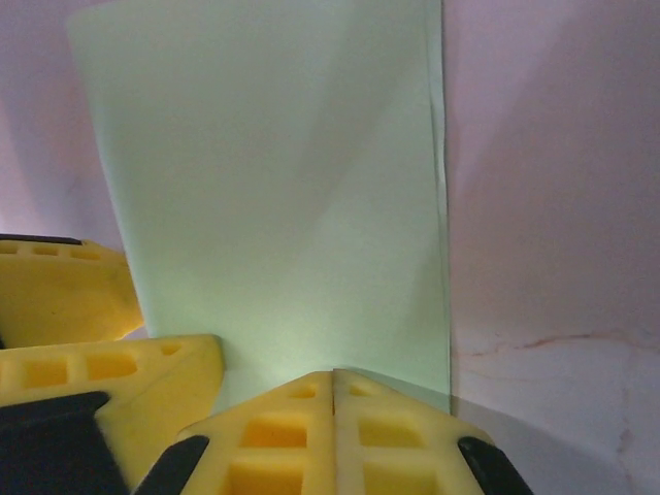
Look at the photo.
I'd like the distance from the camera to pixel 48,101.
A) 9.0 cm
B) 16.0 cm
B
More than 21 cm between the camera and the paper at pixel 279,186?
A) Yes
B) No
B
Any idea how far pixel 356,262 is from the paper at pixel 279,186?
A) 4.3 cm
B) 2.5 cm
B
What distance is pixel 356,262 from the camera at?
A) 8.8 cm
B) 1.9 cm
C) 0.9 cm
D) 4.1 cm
A
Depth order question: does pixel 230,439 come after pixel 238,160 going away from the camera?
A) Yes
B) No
B
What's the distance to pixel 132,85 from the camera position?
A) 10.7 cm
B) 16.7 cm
A
